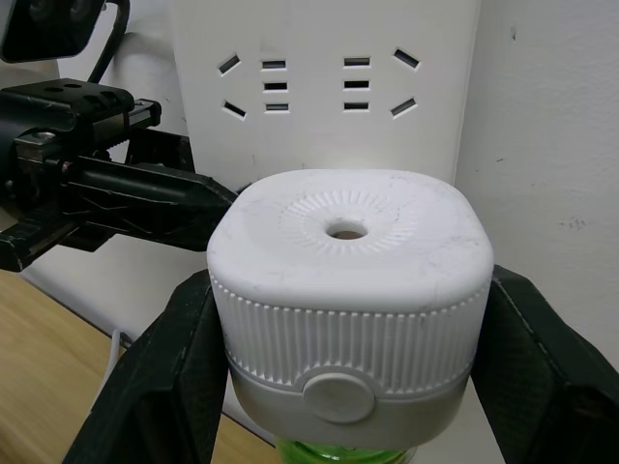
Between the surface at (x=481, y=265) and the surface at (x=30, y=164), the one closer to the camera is the surface at (x=481, y=265).
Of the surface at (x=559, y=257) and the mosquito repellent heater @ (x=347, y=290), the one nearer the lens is the mosquito repellent heater @ (x=347, y=290).
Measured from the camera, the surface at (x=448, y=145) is 4.3 in away.
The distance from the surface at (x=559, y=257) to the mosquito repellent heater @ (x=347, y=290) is 5.2 in.
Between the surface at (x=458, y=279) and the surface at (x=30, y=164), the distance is 5.1 in.
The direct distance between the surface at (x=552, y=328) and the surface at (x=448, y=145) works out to 2.4 in.
